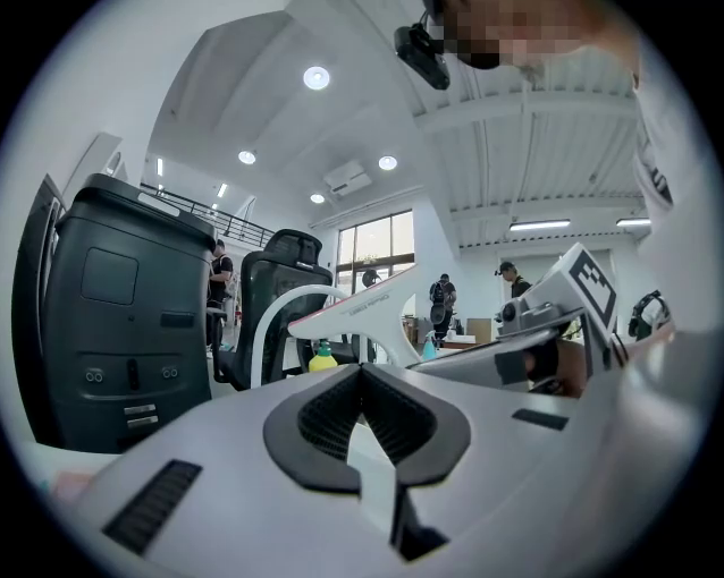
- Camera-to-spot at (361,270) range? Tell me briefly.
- It's roughly 6.14 m from the lens.
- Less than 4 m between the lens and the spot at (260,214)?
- no
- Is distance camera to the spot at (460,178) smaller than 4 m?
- yes
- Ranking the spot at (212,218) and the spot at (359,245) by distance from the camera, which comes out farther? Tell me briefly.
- The more distant is the spot at (359,245).
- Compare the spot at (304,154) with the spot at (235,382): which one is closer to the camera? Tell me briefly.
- Should be the spot at (235,382).
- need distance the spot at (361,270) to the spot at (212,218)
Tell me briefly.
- Best guess: 5.11 m.
